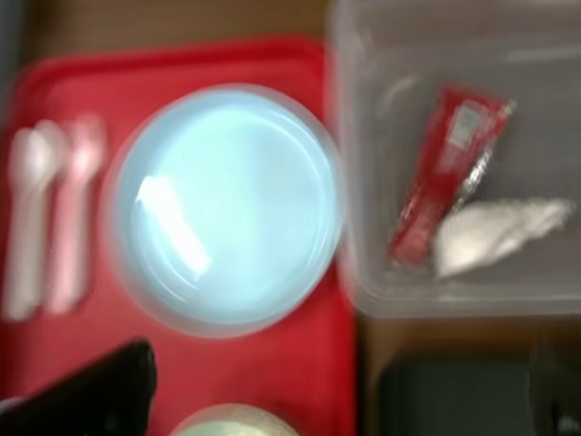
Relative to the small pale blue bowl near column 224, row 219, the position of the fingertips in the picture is lower.
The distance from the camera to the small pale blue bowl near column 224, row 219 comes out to 33.7 centimetres.
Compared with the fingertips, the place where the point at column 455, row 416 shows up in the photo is lower.
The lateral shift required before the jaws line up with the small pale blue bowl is 9.4 centimetres to the left.
